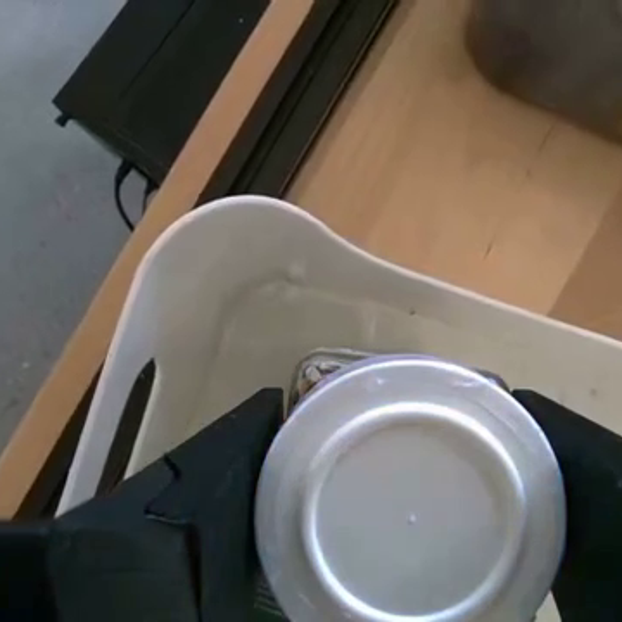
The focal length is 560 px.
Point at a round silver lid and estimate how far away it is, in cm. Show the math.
Location: (412, 519)
Edges: (258, 488), (562, 488)
Size in the image = 562 - 258 = 304 px
Physical size ≈ 4.3 cm
Distance = focal length × physical size / size in the image = 560 × 4.3 / 304 = 7.9 cm
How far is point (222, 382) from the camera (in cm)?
18.1
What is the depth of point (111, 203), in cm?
100.8
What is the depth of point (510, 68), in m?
0.183
